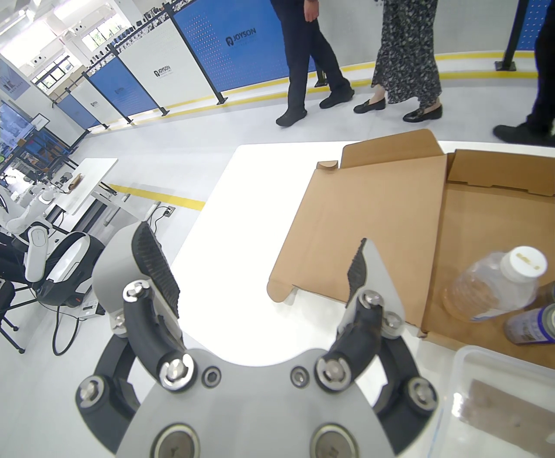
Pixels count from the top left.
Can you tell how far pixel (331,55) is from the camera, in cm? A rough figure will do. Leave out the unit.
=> 157
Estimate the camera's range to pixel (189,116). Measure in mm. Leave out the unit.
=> 3016
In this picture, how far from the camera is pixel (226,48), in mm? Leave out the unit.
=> 2257
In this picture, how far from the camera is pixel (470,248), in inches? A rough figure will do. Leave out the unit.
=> 13
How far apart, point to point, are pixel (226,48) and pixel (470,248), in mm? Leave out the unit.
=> 2947
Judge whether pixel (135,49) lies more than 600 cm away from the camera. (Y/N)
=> N
